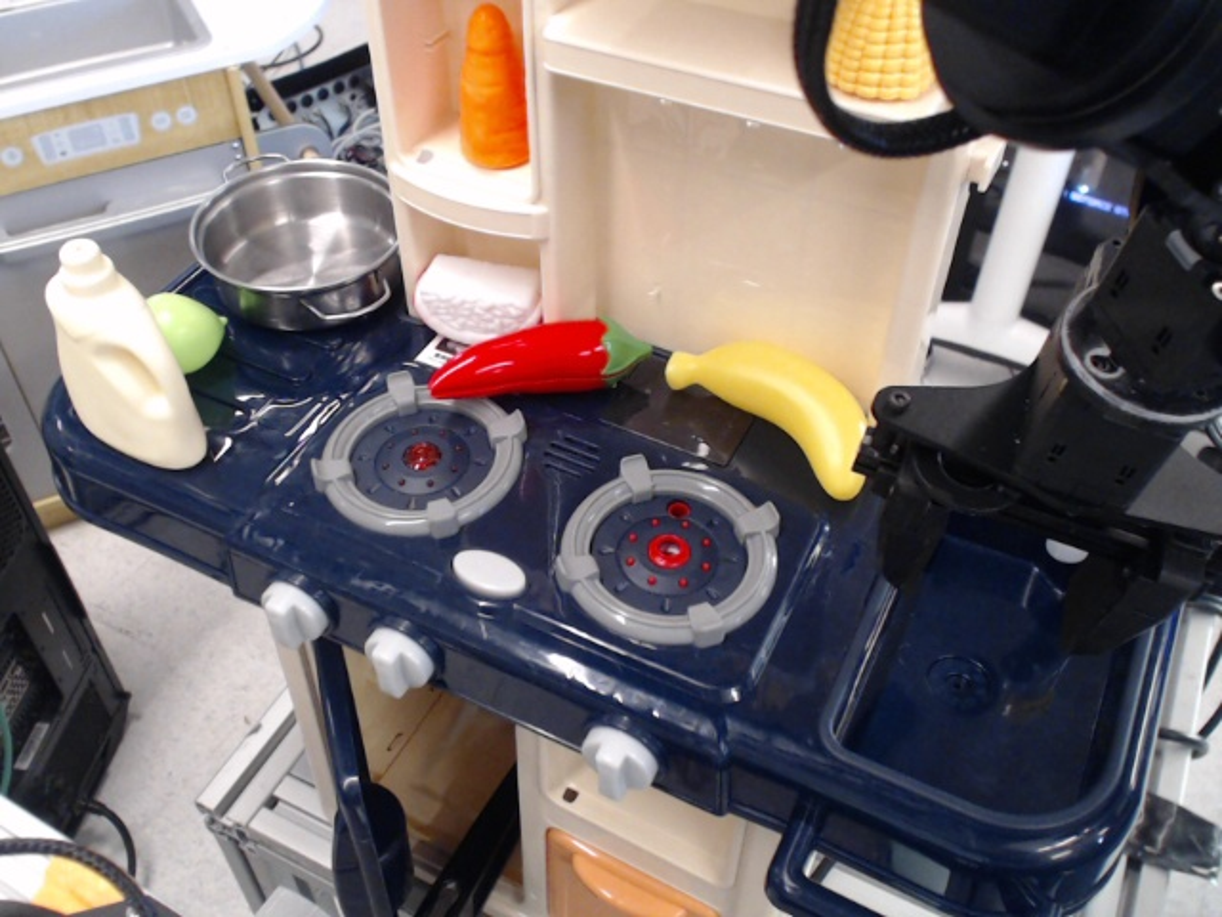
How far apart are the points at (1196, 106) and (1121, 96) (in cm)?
3.2
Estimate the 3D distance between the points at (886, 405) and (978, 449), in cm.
2.5
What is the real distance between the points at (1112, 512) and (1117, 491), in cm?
0.9
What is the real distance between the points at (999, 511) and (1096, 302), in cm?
7.4
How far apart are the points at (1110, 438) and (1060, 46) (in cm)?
14.3
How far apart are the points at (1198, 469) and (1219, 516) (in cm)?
1.4
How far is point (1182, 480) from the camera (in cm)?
29.2
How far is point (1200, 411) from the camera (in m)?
0.247
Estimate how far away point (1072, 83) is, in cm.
14.8
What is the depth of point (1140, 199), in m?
0.242
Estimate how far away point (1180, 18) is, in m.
0.141
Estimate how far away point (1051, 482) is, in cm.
28.6
